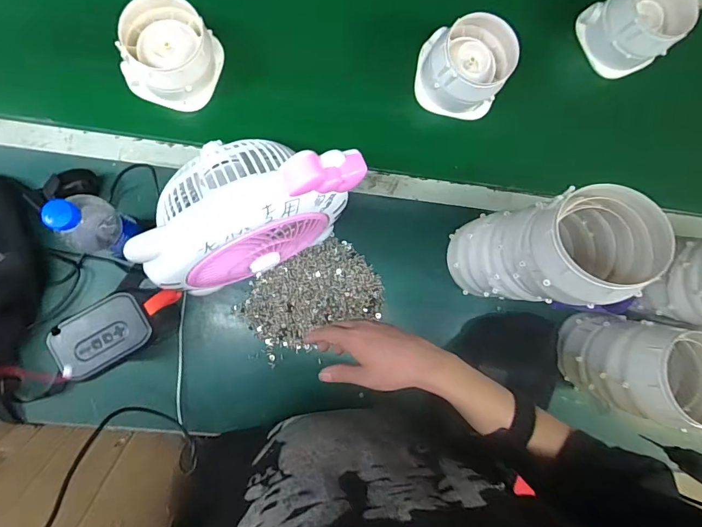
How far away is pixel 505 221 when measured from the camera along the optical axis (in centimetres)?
58.4

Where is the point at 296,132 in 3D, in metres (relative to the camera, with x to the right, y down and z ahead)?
(-0.140, -0.329, 1.032)

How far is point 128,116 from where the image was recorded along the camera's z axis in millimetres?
819

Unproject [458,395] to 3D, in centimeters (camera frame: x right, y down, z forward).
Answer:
(10.1, 12.5, 42.3)

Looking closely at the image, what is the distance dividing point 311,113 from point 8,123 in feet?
2.030

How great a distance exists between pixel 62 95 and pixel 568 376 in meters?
1.041

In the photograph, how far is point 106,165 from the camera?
60.3 cm

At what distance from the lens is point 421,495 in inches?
12.80

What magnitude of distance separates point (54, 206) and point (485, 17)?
624 mm

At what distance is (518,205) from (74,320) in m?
0.672

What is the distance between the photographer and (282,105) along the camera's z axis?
0.983 meters

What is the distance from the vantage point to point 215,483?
51.3cm

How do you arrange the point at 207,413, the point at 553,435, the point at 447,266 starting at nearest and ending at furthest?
the point at 553,435 < the point at 207,413 < the point at 447,266

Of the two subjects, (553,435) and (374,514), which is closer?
(374,514)

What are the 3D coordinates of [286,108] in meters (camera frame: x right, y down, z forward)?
(-0.161, -0.375, 0.989)

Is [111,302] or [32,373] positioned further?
[32,373]

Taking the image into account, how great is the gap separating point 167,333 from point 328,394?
25.5 centimetres

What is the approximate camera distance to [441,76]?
0.648 meters

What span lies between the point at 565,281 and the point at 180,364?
20.34 inches

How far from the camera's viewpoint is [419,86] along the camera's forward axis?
0.704 m

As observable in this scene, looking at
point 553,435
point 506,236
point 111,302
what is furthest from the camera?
point 506,236

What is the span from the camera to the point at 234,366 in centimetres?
63.1

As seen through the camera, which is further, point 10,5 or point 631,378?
point 10,5
